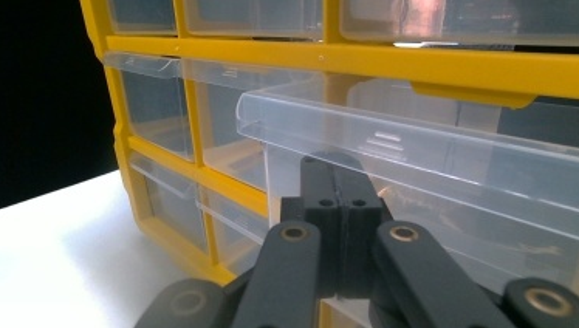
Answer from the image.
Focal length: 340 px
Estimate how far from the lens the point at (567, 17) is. 0.094 m
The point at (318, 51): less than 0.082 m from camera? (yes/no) No
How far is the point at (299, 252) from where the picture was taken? 0.066 m
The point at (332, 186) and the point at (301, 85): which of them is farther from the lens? The point at (301, 85)
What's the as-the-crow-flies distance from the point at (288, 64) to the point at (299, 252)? 0.117 m
